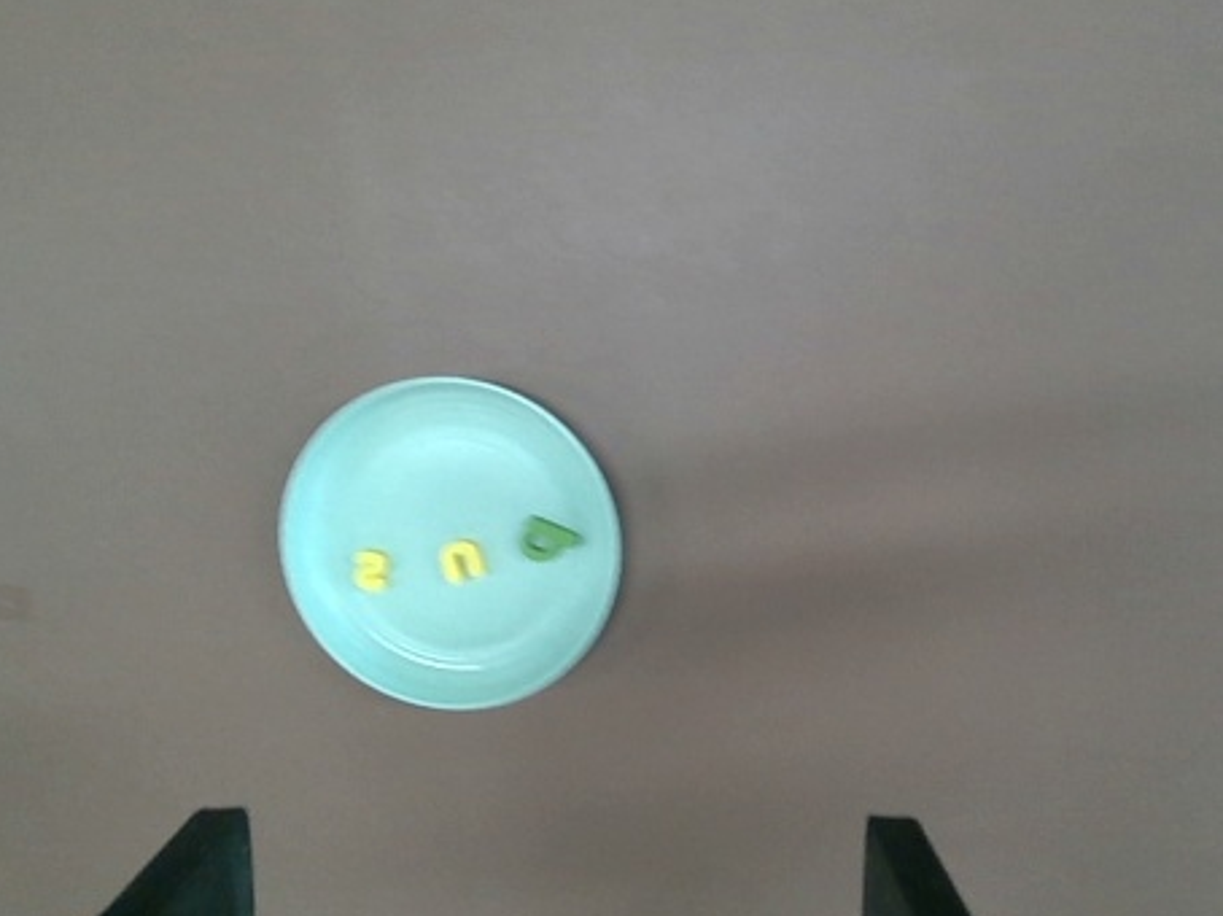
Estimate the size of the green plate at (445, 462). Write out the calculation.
Physical size ≈ 20.2 cm
Opposite edges: (281, 544), (623, 544)
Apparent size = 623 − 281 = 342 px
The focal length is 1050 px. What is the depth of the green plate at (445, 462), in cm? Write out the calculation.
Depth = focal length × physical size / apparent size = 1050 × 20.2 / 342 = 62.0 cm
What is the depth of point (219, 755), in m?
0.668
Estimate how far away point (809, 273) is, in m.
0.588
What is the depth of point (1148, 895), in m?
0.626
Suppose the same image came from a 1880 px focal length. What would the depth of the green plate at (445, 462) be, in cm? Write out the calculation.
Depth = focal length × physical size / apparent size = 1880 × 20.2 / 342 = 111.0 cm
